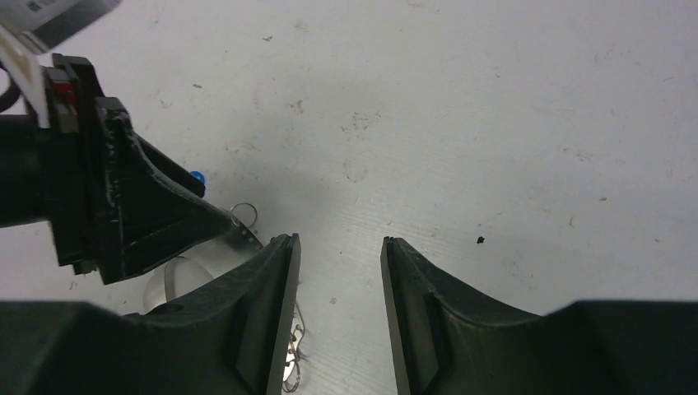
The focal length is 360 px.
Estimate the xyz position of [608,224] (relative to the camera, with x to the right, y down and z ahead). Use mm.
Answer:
(193, 20, 261)

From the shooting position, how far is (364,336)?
0.276 metres

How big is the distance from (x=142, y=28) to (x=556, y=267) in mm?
514

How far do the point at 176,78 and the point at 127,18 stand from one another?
0.450ft

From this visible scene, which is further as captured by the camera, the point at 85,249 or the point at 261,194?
the point at 261,194

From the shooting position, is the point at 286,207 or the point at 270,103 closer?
the point at 286,207

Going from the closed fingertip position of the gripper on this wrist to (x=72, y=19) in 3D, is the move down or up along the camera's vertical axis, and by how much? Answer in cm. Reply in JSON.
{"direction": "up", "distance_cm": 9.3}

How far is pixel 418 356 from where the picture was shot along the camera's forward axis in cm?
8.4

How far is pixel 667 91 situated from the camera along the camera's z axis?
0.278 m

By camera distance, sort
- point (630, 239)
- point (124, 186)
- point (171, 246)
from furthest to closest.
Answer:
point (630, 239) > point (171, 246) > point (124, 186)

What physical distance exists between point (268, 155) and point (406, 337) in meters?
0.272

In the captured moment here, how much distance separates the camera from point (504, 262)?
26.9cm

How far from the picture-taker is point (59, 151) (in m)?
0.162

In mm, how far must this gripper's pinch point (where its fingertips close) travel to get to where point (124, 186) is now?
122

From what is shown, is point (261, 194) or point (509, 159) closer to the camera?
point (509, 159)

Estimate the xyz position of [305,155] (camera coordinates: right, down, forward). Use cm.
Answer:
(-3.8, -3.9, 33.4)

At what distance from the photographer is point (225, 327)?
6.3 centimetres

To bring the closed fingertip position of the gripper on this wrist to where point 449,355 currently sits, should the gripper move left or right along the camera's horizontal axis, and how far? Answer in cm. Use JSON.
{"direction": "right", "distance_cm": 2.1}

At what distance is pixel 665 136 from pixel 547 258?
132 mm

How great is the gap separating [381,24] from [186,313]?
35.7cm

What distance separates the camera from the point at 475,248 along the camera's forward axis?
0.907 feet

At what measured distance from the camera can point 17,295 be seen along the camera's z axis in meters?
0.363

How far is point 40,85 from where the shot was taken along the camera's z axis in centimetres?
15.6

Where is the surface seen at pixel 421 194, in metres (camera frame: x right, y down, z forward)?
(0.063, -0.002, 0.298)

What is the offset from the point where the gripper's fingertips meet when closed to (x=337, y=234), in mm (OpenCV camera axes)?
(-4, 13, 155)

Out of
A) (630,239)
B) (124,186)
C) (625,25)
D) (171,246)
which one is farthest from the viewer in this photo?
(625,25)

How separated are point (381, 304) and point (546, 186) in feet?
0.520
